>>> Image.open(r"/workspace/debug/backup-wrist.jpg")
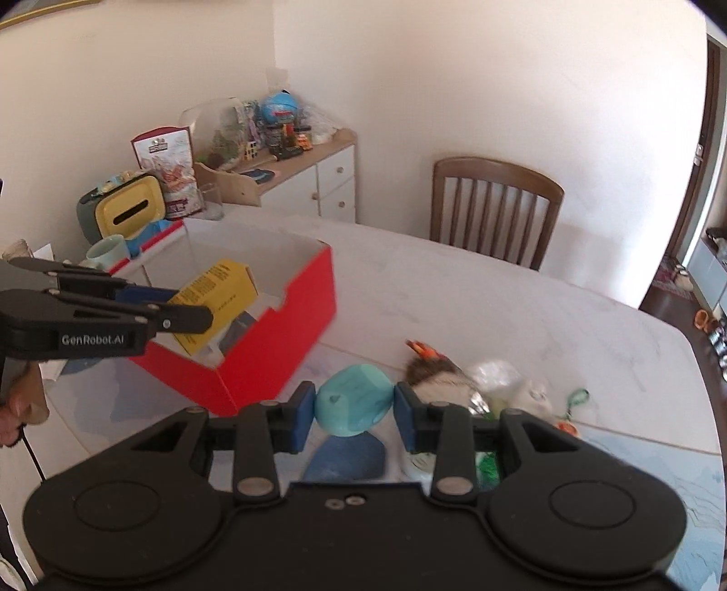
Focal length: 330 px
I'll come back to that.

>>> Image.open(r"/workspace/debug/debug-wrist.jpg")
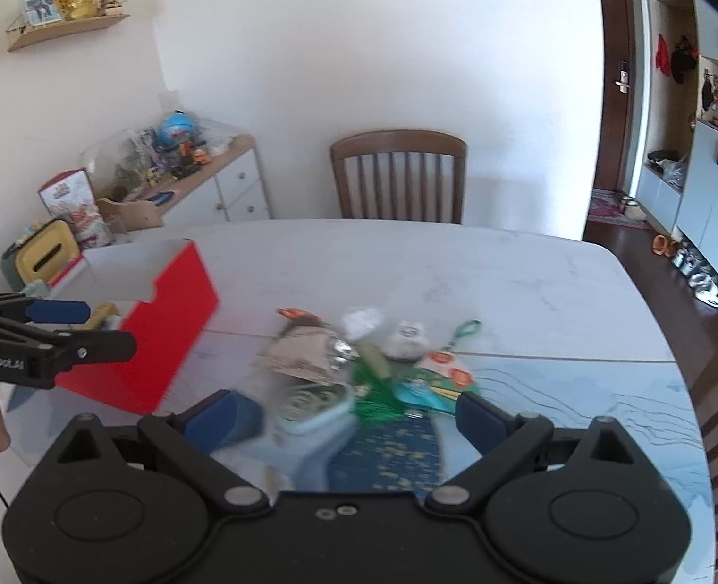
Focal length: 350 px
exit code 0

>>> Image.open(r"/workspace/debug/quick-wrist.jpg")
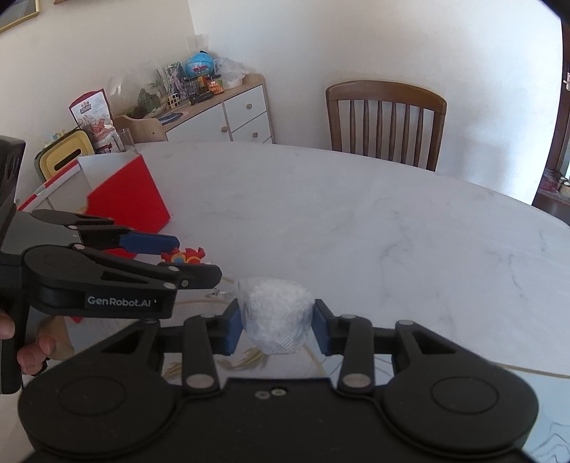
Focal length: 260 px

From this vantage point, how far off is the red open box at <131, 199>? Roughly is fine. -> The red open box at <131, 199> sits about 30cm away.
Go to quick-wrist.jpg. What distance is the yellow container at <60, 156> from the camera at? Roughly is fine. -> It's 53cm away.
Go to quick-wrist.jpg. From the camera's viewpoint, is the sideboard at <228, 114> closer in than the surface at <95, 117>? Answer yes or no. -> no
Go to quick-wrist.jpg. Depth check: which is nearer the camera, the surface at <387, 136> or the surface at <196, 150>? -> The surface at <196, 150> is closer to the camera.
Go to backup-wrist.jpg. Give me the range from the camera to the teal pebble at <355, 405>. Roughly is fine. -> About 13cm.
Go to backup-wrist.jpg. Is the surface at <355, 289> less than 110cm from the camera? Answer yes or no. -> yes
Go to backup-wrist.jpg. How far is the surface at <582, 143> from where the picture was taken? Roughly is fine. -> Estimated at 84cm.
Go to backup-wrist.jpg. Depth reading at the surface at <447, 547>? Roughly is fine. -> It's 4cm away.
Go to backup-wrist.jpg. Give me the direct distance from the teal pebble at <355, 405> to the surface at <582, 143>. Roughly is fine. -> Just about 119cm.
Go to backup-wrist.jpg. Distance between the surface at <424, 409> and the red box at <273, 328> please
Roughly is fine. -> I get 24cm.
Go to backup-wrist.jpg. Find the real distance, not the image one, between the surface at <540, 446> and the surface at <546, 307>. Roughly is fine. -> Approximately 47cm.
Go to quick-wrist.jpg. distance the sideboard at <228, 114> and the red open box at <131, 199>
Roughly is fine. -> That's roughly 75cm.
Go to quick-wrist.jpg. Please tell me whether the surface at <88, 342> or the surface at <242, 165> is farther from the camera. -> The surface at <242, 165> is farther.
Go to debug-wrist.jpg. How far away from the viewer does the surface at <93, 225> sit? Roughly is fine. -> Maybe 68cm.
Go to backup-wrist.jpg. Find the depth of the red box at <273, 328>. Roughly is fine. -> It's 32cm away.
